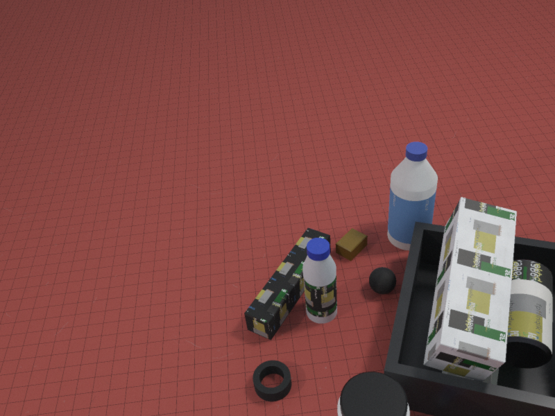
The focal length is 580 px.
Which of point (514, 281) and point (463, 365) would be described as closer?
point (463, 365)

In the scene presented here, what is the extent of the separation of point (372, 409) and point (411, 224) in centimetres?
34.9

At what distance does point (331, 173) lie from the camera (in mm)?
1084

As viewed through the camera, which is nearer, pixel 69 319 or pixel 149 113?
pixel 69 319

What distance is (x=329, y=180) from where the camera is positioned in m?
1.069

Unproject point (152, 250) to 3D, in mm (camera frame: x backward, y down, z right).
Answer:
(-975, 71, -208)

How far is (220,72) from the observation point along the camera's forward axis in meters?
1.403

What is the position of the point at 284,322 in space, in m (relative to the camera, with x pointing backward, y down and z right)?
(-0.843, 0.166, 0.011)

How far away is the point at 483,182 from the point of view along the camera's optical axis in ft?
3.376

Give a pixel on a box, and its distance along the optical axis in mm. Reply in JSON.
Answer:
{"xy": [281, 290], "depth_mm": 836}

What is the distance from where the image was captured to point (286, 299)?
82.6 cm

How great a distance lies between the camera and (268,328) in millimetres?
804

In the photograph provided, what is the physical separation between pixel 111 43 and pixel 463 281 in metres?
1.228

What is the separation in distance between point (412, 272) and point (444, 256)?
0.056 meters

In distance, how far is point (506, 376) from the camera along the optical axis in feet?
2.453

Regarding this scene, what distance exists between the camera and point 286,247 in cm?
95.3

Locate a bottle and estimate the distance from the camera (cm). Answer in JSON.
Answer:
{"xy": [320, 282], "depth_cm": 77.6}

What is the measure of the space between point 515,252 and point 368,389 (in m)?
0.340

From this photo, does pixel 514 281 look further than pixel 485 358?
Yes
